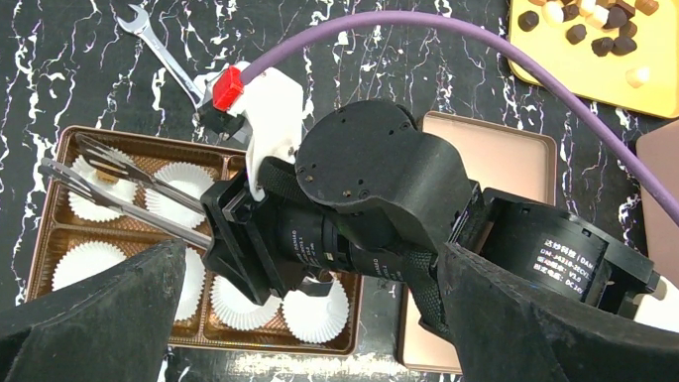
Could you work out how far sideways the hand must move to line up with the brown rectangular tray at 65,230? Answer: Left by 24 centimeters
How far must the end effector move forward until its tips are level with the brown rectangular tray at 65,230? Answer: Around 16 centimeters
